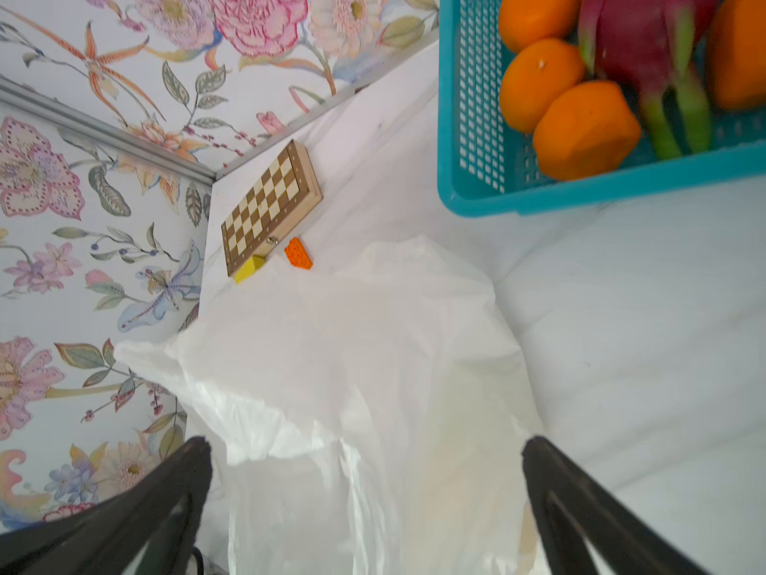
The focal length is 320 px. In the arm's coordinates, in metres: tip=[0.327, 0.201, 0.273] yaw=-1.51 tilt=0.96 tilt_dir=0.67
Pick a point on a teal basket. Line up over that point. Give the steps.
Teal basket: pixel (491, 180)
Where the gripper would land: (533, 397)
Gap right in the image: about -0.011 m
Gap up in the image: about 0.187 m
Image right, in the arm's axes = (cos(yaw), sin(yaw)) = (cos(-1.51), sin(-1.51)) = (0.061, -0.998)
Image up, in the arm's axes = (-sin(yaw), cos(yaw)) = (0.998, 0.061)
Move = gap right * image right + gap up * image up = -0.011 * (0.061, -0.998) + 0.187 * (0.998, 0.061) = (0.186, 0.022) m
Target = tip + move = (0.327, 0.201) + (0.186, 0.022) = (0.513, 0.223) m
Length of the move = sqrt(0.186^2 + 0.022^2) = 0.187 m
Lined up before moving (within 0.02 m)? 0.187 >= 0.02, so no
